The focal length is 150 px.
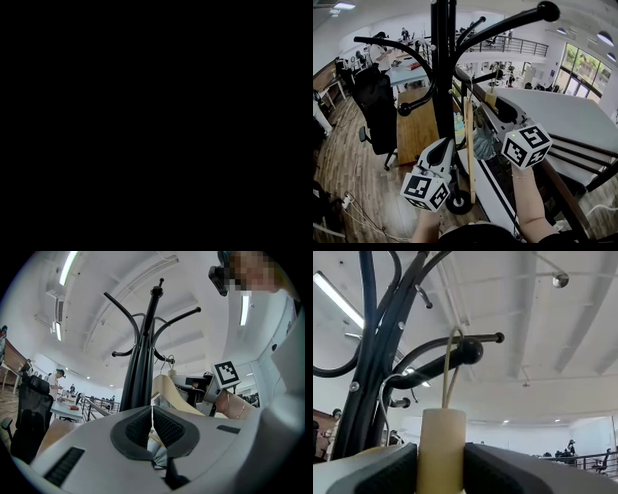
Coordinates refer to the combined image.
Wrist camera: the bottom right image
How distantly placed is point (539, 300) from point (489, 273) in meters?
1.016

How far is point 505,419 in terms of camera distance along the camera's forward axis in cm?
475.6

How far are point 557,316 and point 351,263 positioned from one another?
3.764 metres

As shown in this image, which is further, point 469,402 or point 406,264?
point 469,402

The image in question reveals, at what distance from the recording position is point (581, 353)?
3.664 metres

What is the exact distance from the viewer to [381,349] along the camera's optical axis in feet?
0.560

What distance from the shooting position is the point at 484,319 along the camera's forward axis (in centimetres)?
300.4

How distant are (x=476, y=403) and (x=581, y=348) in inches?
129.50

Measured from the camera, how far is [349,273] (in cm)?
178.6

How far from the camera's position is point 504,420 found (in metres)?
4.759

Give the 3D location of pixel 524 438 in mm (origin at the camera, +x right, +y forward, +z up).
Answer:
(1978, 4876, -2124)

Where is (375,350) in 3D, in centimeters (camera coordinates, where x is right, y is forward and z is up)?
(-10.6, 16.4, 2.7)

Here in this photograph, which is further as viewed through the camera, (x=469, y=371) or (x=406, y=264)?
(x=469, y=371)

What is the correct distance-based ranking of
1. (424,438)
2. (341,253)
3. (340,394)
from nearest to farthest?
(424,438)
(341,253)
(340,394)

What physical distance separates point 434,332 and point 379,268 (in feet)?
5.553

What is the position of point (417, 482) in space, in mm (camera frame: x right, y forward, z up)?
(-32, 95, -79)

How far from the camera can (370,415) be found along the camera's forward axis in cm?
14.7

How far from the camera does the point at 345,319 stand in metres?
2.252

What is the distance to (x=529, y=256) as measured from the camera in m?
1.919

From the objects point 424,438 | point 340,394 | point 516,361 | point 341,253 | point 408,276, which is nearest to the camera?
point 424,438

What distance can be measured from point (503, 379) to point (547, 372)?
133.7 cm

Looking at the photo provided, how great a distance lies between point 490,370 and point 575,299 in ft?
8.932

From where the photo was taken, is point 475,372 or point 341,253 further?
point 475,372
